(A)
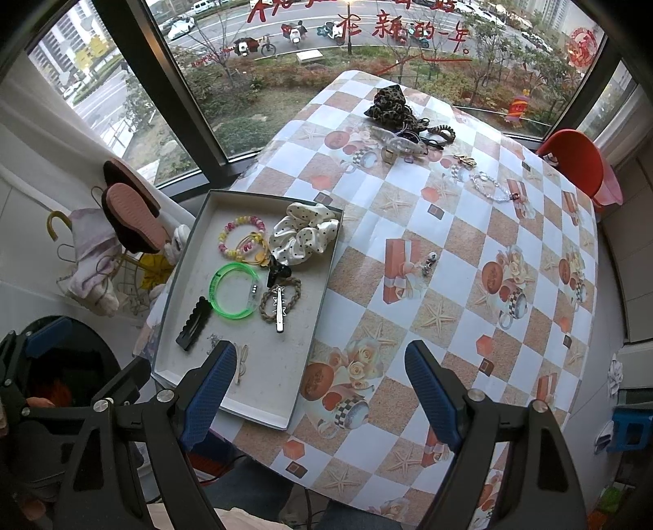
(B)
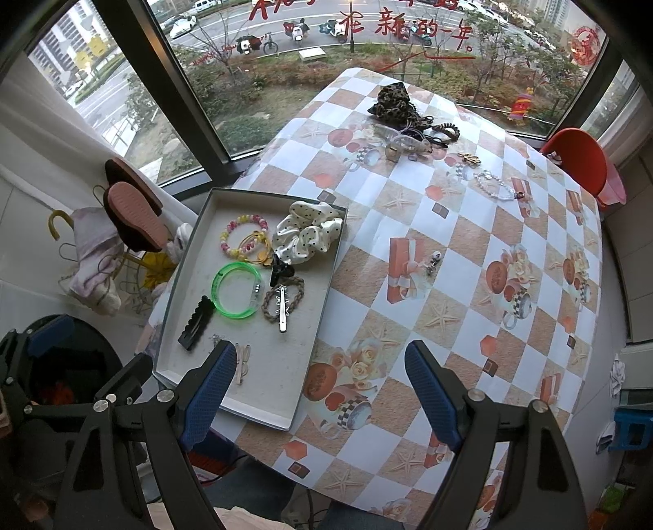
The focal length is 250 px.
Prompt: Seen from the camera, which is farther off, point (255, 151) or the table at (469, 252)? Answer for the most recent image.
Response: Point (255, 151)

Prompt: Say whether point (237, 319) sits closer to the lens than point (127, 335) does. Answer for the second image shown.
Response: Yep

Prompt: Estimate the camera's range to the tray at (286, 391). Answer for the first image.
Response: 0.300 metres

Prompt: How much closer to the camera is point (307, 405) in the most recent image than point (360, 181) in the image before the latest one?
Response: 0.082 metres

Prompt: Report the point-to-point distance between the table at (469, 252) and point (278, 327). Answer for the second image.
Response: 0.295 metres

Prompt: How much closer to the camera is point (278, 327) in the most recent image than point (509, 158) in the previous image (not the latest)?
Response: 0.062 metres

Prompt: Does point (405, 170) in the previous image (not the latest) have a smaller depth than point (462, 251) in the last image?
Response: Nope

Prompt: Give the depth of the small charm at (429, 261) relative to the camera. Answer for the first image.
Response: 0.333 metres

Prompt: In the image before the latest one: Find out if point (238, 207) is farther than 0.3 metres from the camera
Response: Yep

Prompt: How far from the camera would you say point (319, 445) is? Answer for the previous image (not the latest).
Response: 0.280 metres

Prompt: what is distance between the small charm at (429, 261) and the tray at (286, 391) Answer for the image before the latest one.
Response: 0.264 metres

